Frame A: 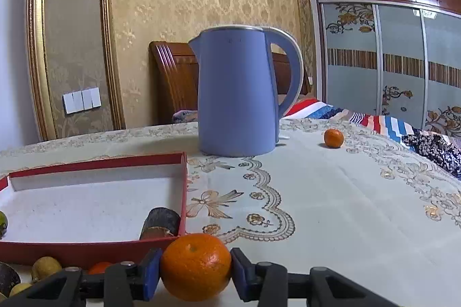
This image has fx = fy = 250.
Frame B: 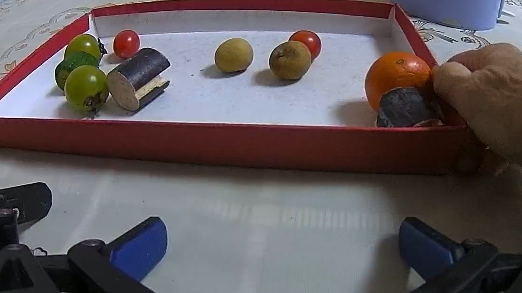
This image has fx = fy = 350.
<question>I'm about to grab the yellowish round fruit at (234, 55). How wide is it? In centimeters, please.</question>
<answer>The width across the yellowish round fruit at (234, 55) works out to 2.9 centimeters.</answer>
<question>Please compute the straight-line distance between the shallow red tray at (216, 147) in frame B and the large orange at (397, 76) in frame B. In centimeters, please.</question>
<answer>The shallow red tray at (216, 147) in frame B and the large orange at (397, 76) in frame B are 10.6 centimeters apart.</answer>
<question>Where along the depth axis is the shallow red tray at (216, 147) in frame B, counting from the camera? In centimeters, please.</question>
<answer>The camera depth at the shallow red tray at (216, 147) in frame B is 17.2 centimeters.</answer>
